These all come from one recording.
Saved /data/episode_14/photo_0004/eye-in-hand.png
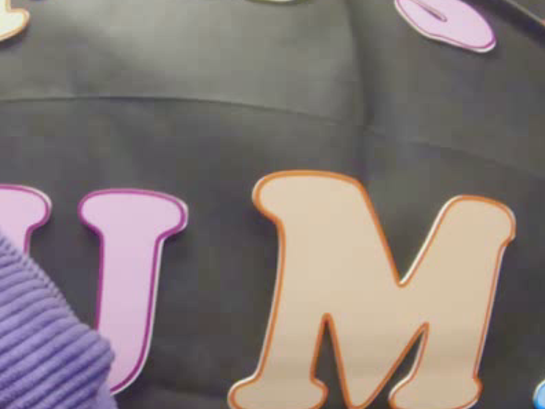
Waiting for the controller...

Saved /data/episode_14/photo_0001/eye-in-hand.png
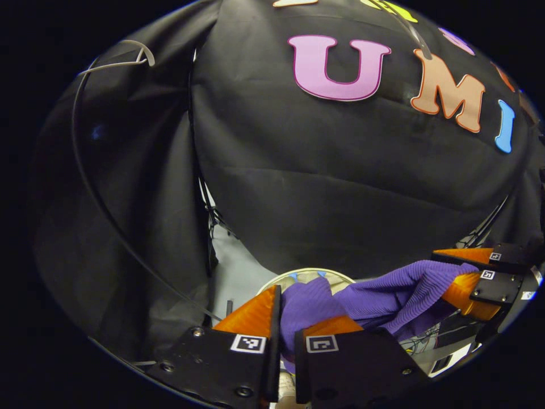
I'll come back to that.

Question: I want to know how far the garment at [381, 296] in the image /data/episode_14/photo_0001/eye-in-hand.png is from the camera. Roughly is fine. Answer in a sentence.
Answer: The depth of the garment at [381, 296] in the image /data/episode_14/photo_0001/eye-in-hand.png is 12cm.

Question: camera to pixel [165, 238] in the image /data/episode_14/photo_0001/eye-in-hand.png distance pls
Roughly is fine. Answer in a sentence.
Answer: Along the camera's viewing axis, pixel [165, 238] in the image /data/episode_14/photo_0001/eye-in-hand.png is 52cm out.

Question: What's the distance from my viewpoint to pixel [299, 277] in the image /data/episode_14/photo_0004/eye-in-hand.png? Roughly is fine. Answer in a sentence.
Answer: Pixel [299, 277] in the image /data/episode_14/photo_0004/eye-in-hand.png lies at roughly 45cm from the camera.

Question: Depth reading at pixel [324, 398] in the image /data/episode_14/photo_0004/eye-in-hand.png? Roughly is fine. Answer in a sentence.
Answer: From where the picture was taken, pixel [324, 398] in the image /data/episode_14/photo_0004/eye-in-hand.png is about 45cm away.

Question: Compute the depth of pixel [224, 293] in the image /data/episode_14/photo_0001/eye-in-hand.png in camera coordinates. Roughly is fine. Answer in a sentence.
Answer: The distance from the camera to pixel [224, 293] in the image /data/episode_14/photo_0001/eye-in-hand.png is 79cm.

